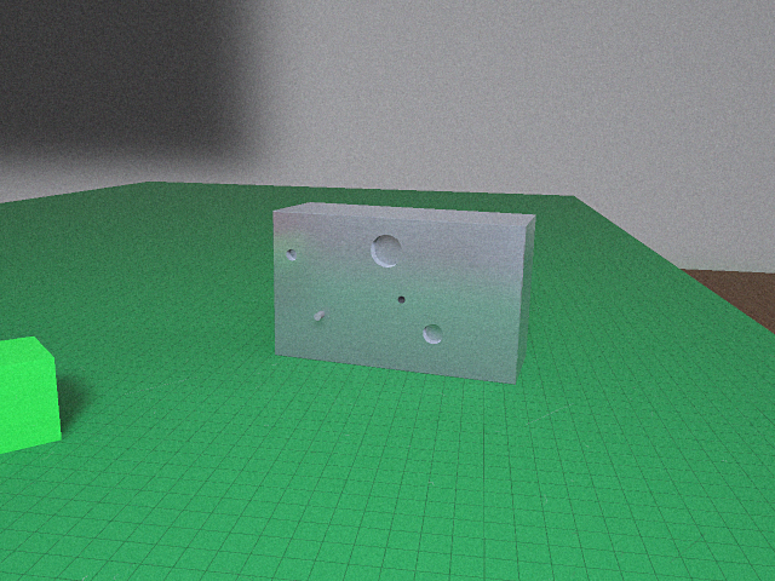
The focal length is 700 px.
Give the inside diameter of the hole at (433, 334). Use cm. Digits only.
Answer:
1.2
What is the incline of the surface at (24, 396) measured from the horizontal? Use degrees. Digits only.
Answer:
90
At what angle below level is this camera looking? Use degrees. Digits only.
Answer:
13
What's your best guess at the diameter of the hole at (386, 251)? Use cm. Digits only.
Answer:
2.0
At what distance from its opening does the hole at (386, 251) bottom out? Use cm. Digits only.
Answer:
0.7
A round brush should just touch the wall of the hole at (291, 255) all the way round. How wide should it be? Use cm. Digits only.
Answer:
0.7
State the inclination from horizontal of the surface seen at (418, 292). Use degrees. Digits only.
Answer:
90
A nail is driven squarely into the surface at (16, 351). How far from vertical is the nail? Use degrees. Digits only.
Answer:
0
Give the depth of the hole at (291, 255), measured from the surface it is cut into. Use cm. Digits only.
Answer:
0.6
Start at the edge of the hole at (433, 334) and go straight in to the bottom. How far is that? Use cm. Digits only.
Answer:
0.6
